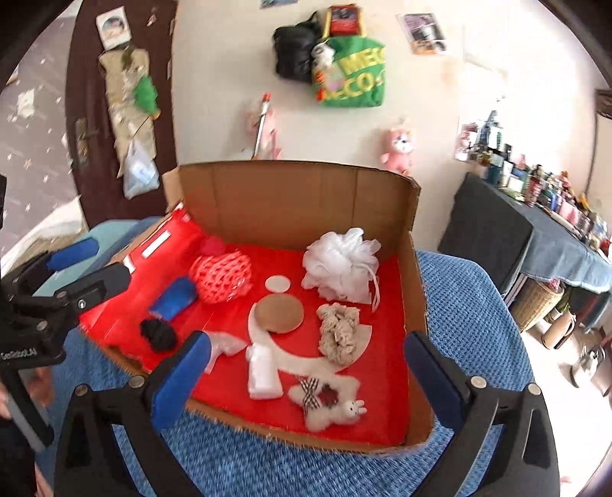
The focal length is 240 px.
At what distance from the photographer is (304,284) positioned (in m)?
0.27

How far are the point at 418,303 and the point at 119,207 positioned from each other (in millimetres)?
1382

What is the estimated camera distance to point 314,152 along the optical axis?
1153mm

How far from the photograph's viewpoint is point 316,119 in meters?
1.04

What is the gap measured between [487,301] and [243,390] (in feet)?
1.12

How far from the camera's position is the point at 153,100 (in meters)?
0.83

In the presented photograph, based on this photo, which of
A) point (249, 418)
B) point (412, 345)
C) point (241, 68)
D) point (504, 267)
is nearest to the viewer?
point (412, 345)

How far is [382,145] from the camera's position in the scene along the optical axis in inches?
41.62

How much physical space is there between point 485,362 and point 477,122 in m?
1.29

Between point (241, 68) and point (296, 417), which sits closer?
point (296, 417)

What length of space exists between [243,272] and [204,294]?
5.2 cm

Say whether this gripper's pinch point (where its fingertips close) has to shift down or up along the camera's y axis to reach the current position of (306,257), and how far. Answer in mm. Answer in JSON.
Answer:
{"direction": "up", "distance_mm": 45}

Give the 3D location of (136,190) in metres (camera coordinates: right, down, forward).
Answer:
(-0.884, -0.391, 0.937)

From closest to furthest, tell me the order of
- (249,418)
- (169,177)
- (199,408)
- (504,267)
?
(199,408) < (249,418) < (169,177) < (504,267)

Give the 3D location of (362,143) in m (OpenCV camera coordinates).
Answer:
(0.292, -0.631, 1.073)

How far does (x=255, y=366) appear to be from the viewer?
0.18 m

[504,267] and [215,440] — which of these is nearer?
[215,440]

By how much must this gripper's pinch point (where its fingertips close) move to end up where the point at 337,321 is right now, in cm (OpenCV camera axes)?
(2.9, 1.8, 9.0)

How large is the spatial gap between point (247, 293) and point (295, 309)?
6.7 cm

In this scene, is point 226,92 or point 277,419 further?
point 226,92

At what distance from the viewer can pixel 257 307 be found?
0.819 feet

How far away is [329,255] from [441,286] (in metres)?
0.18

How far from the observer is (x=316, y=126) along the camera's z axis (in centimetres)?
106.5

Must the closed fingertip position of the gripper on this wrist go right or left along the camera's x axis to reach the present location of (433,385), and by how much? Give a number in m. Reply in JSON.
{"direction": "right", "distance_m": 0.048}

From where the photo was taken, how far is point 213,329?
0.23 m

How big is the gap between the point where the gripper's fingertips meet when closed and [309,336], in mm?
110

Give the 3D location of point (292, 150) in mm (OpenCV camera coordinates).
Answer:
(-74, -628, 1167)
